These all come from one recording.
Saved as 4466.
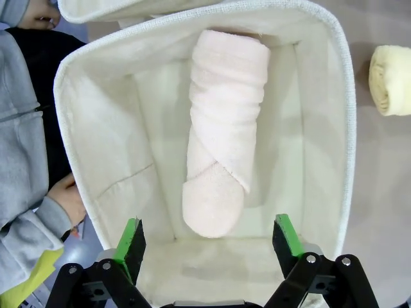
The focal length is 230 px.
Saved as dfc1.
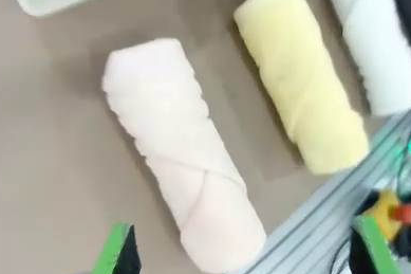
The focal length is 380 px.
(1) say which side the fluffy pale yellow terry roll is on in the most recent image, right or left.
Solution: right
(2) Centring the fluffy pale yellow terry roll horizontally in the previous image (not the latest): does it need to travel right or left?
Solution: left
